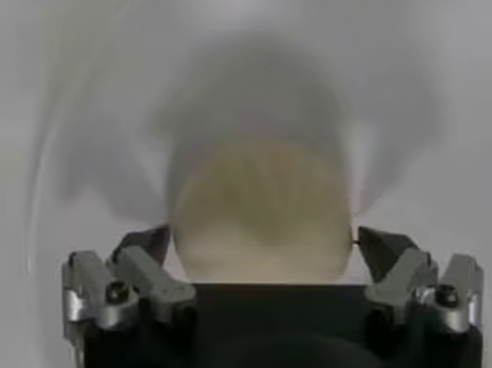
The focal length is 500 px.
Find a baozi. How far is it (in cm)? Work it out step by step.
Location: (259, 193)
Endpoints: (169, 212), (349, 212)
Apparent span = 349 - 169 = 180 px
Actual span ≈ 8.7 cm
Distance = focal length * actual span / apparent span = 500 * 8.7 / 180 = 24.2 cm
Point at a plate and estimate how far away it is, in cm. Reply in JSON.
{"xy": [434, 67], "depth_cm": 24.4}
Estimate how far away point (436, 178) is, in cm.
24.6
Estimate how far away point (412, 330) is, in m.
0.145
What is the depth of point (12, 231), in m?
0.235
